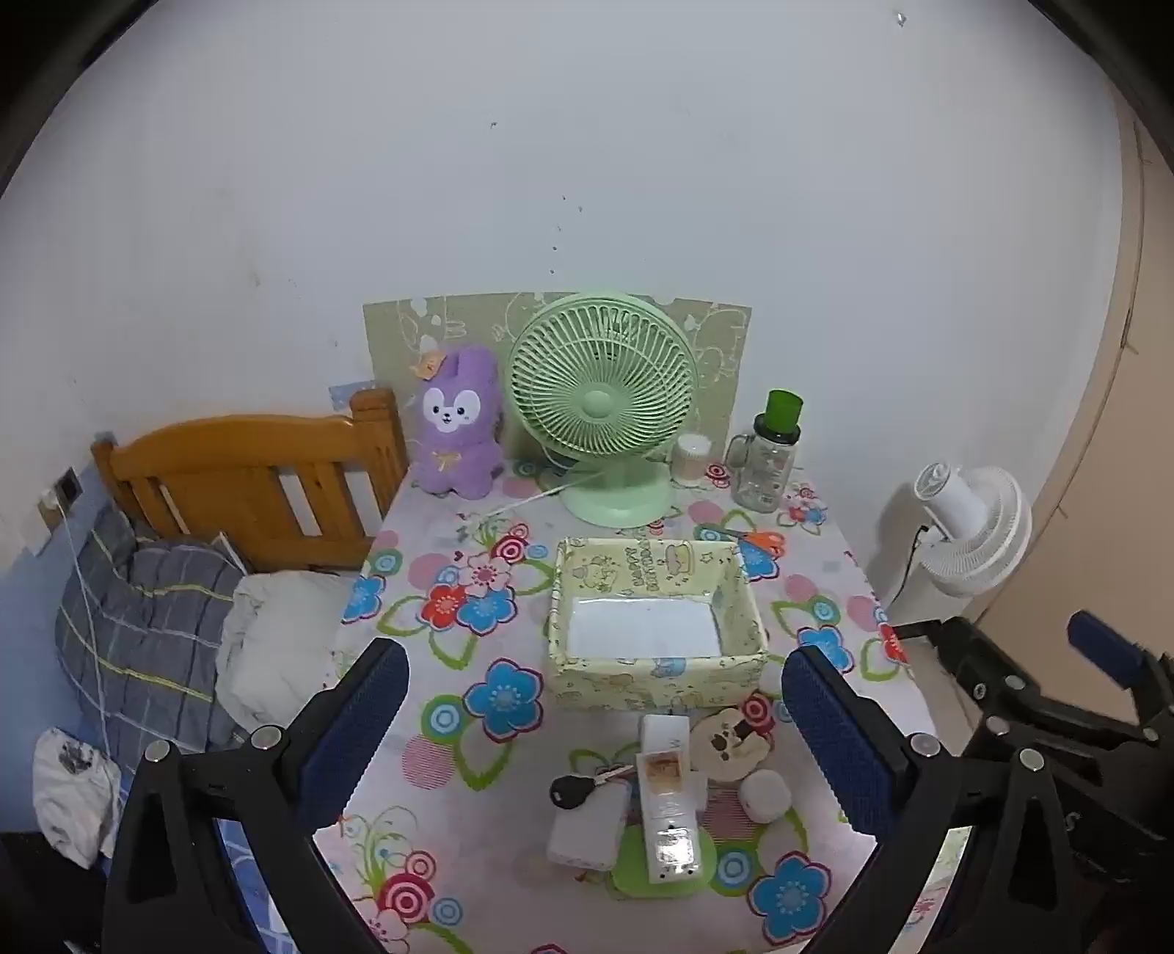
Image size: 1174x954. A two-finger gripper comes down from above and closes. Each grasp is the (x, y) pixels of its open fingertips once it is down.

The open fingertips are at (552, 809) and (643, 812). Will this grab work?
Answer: No

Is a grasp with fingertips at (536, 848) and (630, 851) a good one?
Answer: Yes

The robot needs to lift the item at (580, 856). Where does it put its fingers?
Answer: [[542, 823], [622, 870]]

